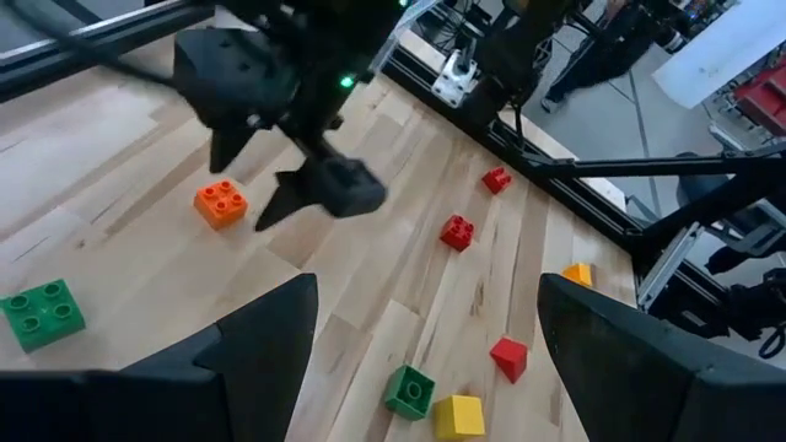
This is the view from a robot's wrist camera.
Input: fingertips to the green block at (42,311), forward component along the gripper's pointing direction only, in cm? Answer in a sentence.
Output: Along where the gripper points, the separation between its tips and the green block at (42,311) is 11.7cm.
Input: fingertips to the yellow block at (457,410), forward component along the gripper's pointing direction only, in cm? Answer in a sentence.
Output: Along where the gripper points, the separation between its tips and the yellow block at (457,410) is 16.2cm.
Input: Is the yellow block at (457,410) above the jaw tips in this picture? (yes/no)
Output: No.
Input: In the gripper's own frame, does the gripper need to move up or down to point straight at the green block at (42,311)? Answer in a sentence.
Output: To aim directly at the green block at (42,311), the end effector must shift, in its own frame, down.
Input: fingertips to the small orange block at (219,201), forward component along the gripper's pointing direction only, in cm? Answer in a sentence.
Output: Along where the gripper points, the separation between its tips and the small orange block at (219,201) is 23.4cm.
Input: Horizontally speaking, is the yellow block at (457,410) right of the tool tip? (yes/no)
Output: Yes
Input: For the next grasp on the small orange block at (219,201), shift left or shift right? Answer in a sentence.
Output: Measured against the claw, the small orange block at (219,201) lies left.
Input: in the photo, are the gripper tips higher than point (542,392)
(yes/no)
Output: Yes.
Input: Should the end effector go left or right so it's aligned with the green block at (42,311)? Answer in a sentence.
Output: To line up with the green block at (42,311), the gripper must shift left.
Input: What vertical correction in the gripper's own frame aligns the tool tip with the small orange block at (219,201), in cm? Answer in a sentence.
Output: The gripper's vertical error to the small orange block at (219,201), expressed in its own frame, is 4.4cm down.
